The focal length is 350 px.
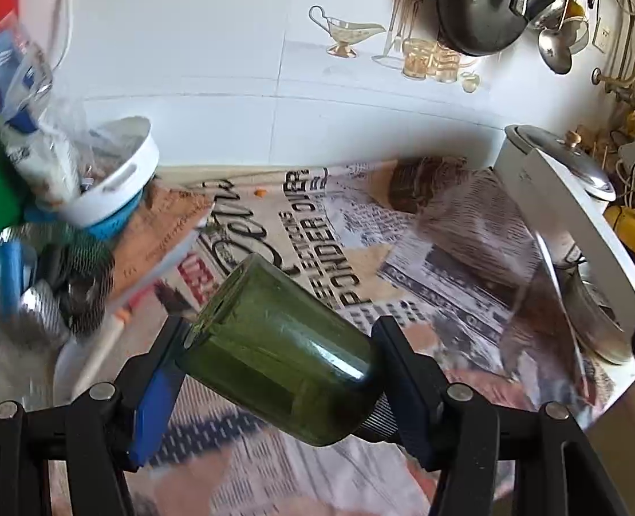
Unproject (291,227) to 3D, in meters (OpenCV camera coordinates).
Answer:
(-0.038, -0.044, 0.509)

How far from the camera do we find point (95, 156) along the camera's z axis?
347 millimetres

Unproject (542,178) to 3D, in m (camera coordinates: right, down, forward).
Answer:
(0.342, -0.110, 0.441)

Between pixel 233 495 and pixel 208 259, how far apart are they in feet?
0.93

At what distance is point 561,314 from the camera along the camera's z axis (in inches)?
16.67

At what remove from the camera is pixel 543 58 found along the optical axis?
18.15 inches

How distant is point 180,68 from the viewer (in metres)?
0.40

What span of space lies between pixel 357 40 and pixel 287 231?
12.03 inches

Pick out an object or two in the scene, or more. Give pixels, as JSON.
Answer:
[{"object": "white box", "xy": [568, 232]}, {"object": "dark green glass jar", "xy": [276, 341]}]

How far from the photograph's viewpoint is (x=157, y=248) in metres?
0.41

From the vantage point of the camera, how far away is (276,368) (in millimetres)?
86

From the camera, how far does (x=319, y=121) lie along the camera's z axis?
1.721ft

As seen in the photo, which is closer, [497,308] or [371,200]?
[497,308]

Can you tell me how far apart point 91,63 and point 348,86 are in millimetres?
383

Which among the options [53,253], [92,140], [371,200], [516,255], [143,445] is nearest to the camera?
[143,445]

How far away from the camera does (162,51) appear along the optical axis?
0.37 metres

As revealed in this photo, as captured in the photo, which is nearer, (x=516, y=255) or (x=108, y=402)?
(x=108, y=402)

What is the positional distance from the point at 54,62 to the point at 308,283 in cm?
45.8
